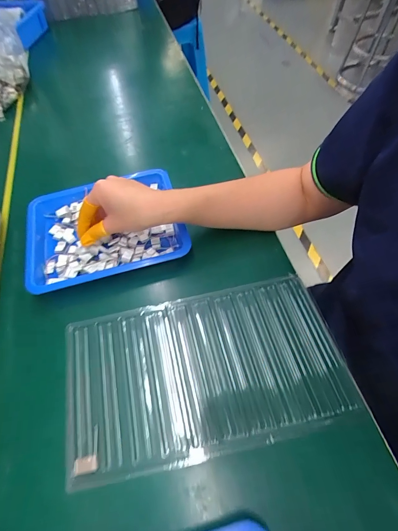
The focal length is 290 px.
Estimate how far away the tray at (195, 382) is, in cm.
31.7
